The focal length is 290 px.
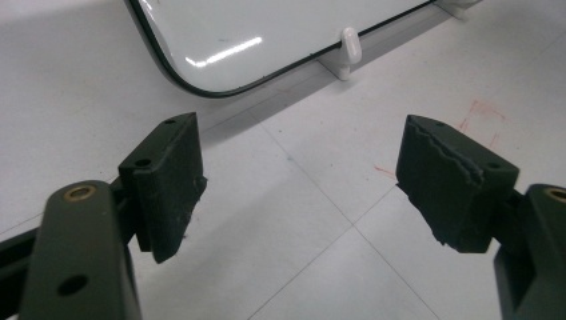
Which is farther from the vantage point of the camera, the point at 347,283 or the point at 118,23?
the point at 118,23

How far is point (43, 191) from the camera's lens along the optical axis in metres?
0.136

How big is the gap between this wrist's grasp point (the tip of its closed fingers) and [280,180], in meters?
0.053

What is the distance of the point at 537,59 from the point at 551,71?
0.016 meters

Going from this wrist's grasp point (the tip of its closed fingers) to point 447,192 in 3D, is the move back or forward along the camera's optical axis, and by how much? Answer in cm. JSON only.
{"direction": "back", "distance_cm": 2.4}

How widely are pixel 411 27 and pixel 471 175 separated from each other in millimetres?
229

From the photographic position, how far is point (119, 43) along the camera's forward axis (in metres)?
0.192

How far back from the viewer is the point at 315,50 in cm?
17.5

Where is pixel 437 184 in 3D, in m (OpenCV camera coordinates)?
(0.047, 0.007, 0.088)

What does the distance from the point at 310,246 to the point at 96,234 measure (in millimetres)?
102

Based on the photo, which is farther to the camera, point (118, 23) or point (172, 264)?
point (118, 23)

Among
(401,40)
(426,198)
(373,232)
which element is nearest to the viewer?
(426,198)

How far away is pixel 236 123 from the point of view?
17.3 centimetres

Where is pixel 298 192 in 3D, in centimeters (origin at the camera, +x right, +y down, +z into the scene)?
(0.8, 1.7, 15.6)

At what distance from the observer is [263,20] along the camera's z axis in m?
0.151

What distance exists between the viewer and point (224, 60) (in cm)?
14.4

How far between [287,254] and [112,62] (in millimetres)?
160

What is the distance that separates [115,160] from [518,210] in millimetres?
166

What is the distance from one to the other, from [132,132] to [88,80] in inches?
1.92

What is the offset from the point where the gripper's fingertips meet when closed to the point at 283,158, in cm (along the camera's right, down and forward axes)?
(-0.4, 0.3, 5.8)

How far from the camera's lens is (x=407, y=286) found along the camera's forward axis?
13.9 centimetres

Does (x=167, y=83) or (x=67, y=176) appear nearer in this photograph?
(x=67, y=176)

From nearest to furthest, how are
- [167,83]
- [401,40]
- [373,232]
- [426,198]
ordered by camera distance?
1. [426,198]
2. [373,232]
3. [167,83]
4. [401,40]

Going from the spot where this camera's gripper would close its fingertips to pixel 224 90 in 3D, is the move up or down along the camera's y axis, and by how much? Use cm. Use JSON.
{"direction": "up", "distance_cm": 3.1}

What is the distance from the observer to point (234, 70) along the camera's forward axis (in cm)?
14.7

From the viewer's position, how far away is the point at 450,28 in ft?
0.877

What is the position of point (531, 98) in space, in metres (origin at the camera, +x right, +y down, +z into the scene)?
(0.203, -0.051, 0.234)
